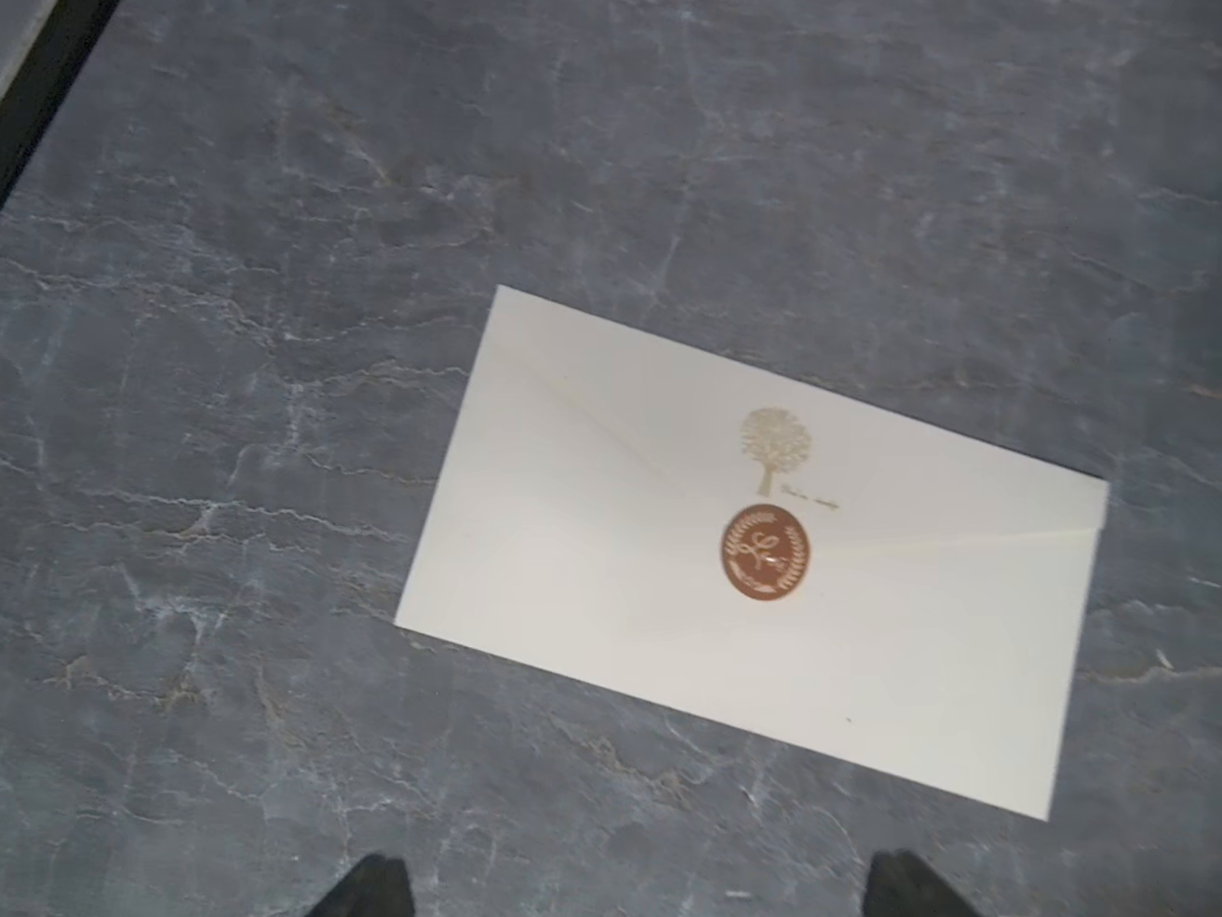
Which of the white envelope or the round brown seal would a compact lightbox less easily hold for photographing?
the white envelope
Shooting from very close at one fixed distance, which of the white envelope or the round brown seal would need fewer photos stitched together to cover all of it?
the round brown seal
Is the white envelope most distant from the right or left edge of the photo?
left
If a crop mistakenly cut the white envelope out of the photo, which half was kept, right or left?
left
